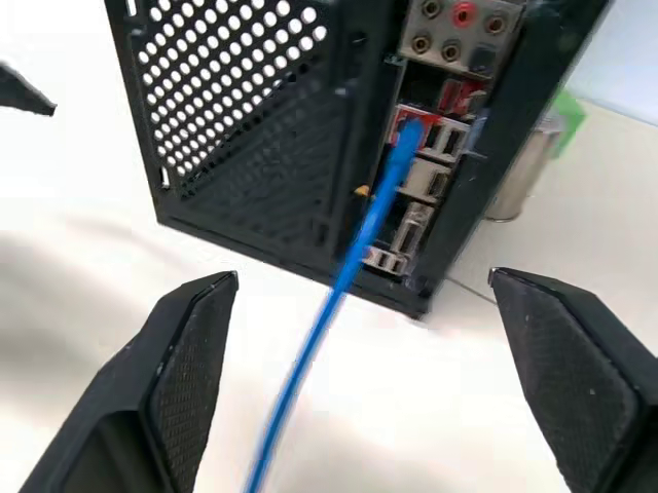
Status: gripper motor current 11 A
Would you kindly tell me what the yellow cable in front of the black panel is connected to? The cable is blue, not yellow; it leads to the ports.
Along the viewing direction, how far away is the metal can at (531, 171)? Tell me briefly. Relative to the camera, the metal can at (531, 171) sits at a depth of 0.306 m.
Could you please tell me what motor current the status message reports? The status message reports a gripper motor current of 11 A.
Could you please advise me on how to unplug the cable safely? Grip it close to its plugged-in end and pull gently straight out, without yanking or twisting it.
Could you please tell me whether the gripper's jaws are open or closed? They are open.
